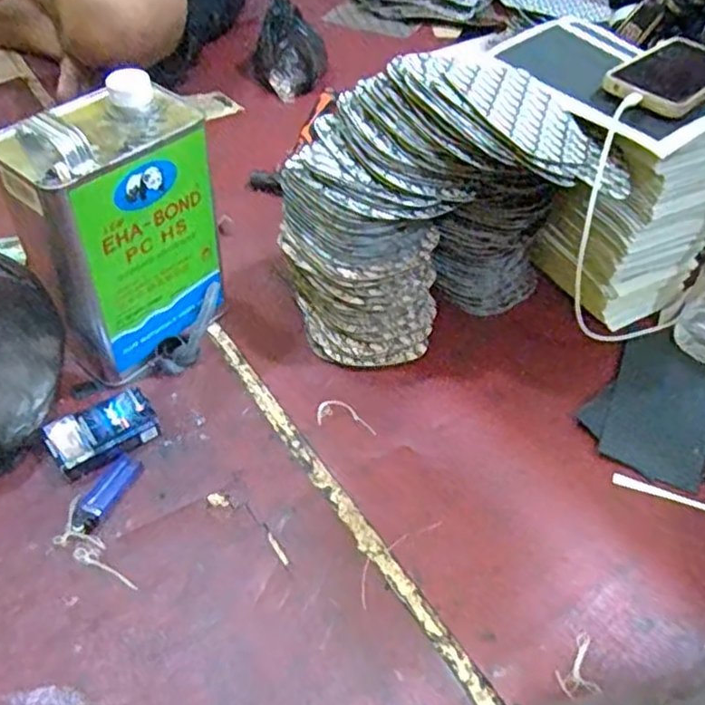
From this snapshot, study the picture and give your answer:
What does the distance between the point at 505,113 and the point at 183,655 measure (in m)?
0.53

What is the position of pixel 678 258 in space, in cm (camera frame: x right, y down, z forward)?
(37.0, -10.7, 77.9)

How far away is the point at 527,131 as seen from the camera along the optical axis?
605 millimetres

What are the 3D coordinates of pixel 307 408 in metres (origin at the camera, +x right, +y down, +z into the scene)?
(-0.047, 0.058, 0.714)

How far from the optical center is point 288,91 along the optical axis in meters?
1.18

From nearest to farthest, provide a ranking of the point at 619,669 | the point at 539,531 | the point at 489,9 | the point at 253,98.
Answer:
the point at 619,669, the point at 539,531, the point at 253,98, the point at 489,9

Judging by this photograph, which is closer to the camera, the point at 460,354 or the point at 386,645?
the point at 386,645

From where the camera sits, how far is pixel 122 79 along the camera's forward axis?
622 millimetres

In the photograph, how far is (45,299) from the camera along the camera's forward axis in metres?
0.66

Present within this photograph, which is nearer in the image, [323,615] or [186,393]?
[323,615]

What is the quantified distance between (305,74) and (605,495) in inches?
33.80

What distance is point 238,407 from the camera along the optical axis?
0.71m

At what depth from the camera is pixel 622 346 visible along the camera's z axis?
786 mm

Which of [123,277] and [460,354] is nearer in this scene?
[123,277]

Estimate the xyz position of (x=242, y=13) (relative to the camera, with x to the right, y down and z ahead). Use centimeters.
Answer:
(-22.7, -69.9, 140.5)

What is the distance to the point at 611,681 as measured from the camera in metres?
0.53

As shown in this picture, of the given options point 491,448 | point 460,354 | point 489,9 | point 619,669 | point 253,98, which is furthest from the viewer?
point 489,9

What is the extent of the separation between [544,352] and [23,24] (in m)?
1.02

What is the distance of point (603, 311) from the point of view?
0.80 metres

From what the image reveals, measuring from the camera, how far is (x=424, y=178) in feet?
2.08

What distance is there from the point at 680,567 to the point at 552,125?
413mm

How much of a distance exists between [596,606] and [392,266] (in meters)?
0.36

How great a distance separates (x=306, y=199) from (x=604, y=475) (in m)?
0.40
